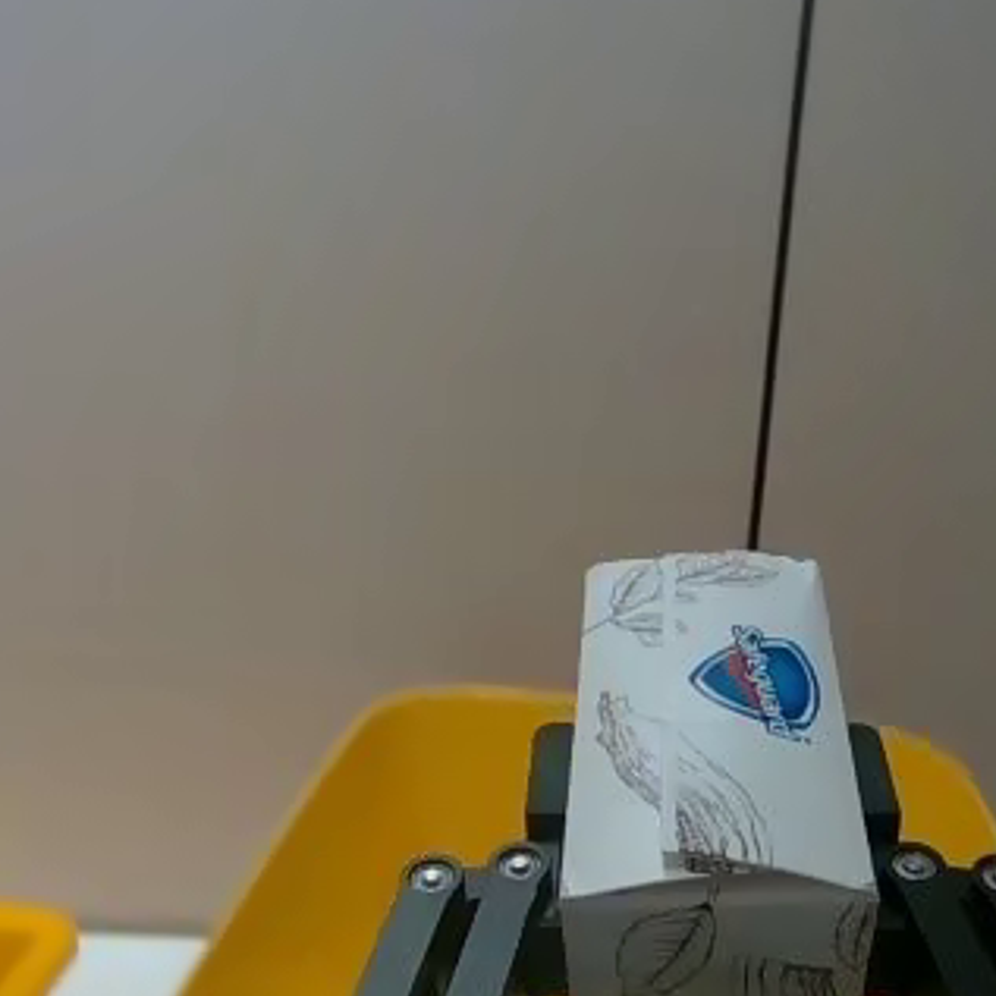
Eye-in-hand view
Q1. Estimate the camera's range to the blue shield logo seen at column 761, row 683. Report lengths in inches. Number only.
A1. 6.1

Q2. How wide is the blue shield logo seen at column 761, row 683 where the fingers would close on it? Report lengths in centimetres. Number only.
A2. 1.4

